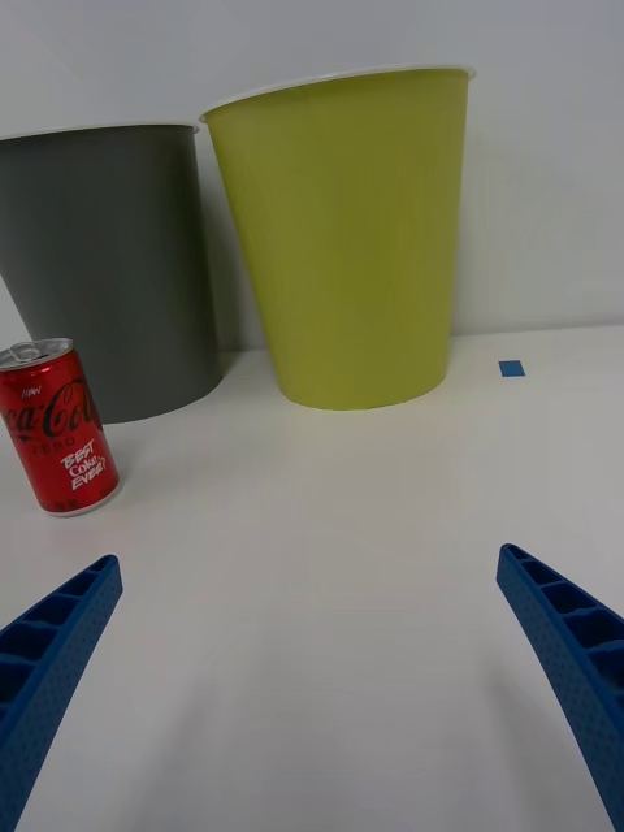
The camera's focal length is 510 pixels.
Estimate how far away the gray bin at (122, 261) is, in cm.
39.6
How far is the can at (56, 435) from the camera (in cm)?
31.9
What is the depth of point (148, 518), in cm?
31.7
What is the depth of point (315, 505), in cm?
30.8
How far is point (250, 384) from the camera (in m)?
0.50
